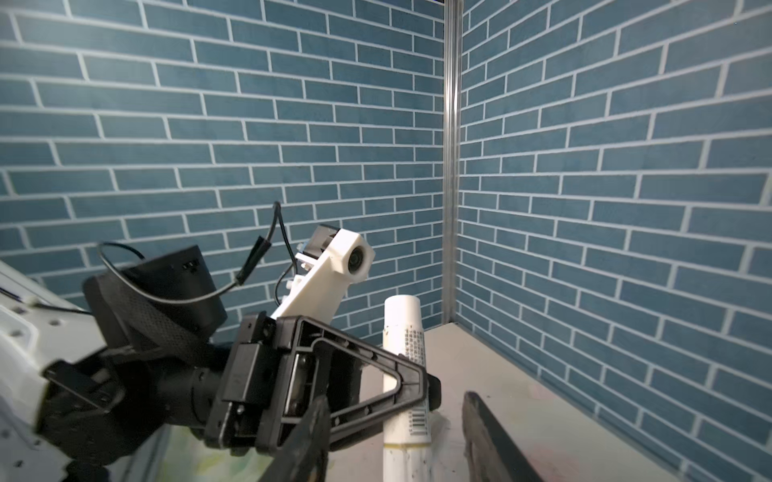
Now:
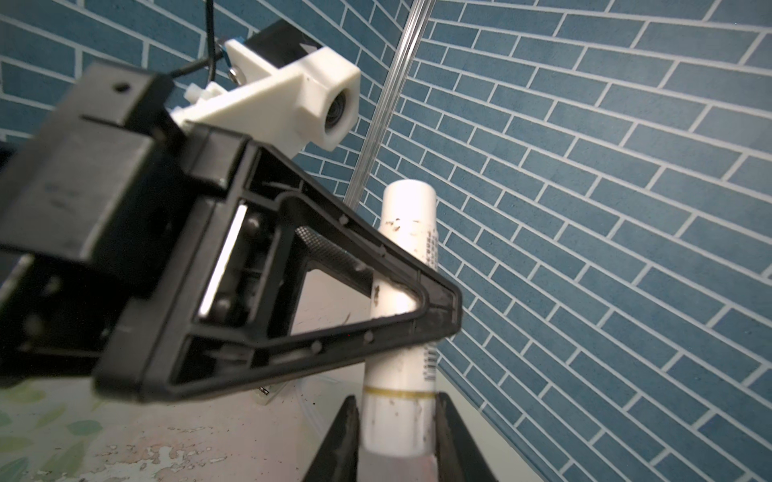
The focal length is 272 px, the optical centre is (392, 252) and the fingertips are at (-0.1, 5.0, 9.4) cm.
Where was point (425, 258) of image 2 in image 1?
[404, 349]
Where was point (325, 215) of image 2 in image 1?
[335, 345]
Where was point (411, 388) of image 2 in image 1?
[401, 441]
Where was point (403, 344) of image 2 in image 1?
[389, 413]
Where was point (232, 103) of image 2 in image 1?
[298, 293]
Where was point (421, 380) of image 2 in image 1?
[408, 435]
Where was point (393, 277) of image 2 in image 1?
[382, 369]
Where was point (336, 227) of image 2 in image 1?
[342, 349]
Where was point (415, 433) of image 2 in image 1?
[406, 472]
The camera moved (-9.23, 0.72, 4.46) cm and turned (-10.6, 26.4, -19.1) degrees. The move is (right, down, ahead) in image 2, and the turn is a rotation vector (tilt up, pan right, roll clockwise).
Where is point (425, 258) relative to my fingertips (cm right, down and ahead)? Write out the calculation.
In image 1: (404, 349)
Lens distortion: small
With the camera's turn undone = (404, 349) rotated by (10.6, -26.4, 19.1) degrees = (249, 280)
Shift in x = 249 - 425 = -176 px
Pixels from centre = 249 - 392 = -143 px
Depth = (focal length × move right - pixels from centre × move ahead) / shift = (272 × (-9.23) - (-143) × 4.46) / (-176) = (-2510.56 - (-637.78)) / (-176) = -1872.78 / (-176) = 10.6 cm
Right of the camera = (x - centre x) × depth / focal length = (425 - 392) × 10.6 / 272 = 1.3 cm
Down from the camera = (y - centre y) × depth / focal length = (258 - 252) × 10.6 / 272 = 0.2 cm
From the fingertips = (right, down, depth) - fingertips = (1.3, 0.2, 10.6) - (-0.1, 5.0, 9.4) = (1.4, -4.8, 1.2) cm
Is that point where the fingertips would close? no
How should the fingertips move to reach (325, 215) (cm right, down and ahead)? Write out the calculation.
In image 1: (335, 345)
Lens distortion: small
With the camera's turn undone = (335, 345) rotated by (10.6, -26.4, 19.1) degrees = (158, 256)
Shift in x = 158 - 325 = -167 px
Pixels from centre = 158 - 392 = -234 px
Depth = (focal length × move right - pixels from centre × move ahead) / shift = (272 × (-9.23) - (-234) × 4.46) / (-167) = (-2510.56 - (-1043.64)) / (-167) = -1466.92 / (-167) = 8.8 cm
Right of the camera = (x - centre x) × depth / focal length = (325 - 392) × 8.8 / 272 = -2.2 cm
Down from the camera = (y - centre y) × depth / focal length = (215 - 252) × 8.8 / 272 = -1.2 cm
From the fingertips = (right, down, depth) - fingertips = (-2.2, -1.2, 8.8) - (-0.1, 5.0, 9.4) = (-2.1, -6.2, -0.6) cm
Is that point where the fingertips would close? no
